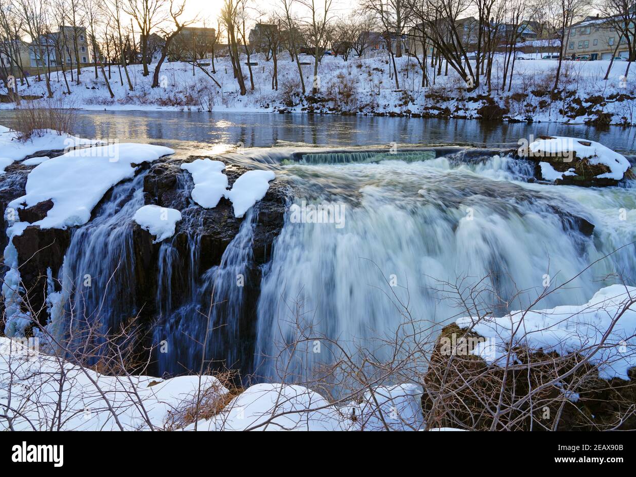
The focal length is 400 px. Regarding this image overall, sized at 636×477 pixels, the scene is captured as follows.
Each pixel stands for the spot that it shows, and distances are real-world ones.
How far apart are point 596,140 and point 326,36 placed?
118ft

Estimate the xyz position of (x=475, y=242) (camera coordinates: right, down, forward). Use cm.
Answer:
(275, 8, 698)

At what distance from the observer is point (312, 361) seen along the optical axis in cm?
561

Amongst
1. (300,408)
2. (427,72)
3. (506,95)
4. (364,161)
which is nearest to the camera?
(300,408)

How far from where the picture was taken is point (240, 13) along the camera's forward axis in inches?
1336

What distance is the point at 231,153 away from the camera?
1010cm

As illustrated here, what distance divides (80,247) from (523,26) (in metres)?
51.6

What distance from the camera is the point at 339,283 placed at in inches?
249

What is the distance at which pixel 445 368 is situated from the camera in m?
3.06

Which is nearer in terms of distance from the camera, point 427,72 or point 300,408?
point 300,408

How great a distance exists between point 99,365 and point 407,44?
192 feet

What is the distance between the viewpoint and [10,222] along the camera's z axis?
6.95 metres

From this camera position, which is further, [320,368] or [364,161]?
[364,161]

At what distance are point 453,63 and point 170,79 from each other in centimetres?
2878

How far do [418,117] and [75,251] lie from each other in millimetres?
25289

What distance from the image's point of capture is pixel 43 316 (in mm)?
6689

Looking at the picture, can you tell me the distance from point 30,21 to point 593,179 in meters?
51.4

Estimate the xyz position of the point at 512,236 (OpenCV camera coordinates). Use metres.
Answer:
(3.53, -0.04, 7.23)

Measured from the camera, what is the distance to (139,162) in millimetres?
8167

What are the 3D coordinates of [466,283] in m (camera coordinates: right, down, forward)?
(2.46, 0.74, 6.62)

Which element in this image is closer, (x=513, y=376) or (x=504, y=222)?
(x=513, y=376)

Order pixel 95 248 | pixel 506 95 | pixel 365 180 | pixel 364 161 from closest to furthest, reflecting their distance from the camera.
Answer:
1. pixel 95 248
2. pixel 365 180
3. pixel 364 161
4. pixel 506 95

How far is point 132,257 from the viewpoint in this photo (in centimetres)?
659
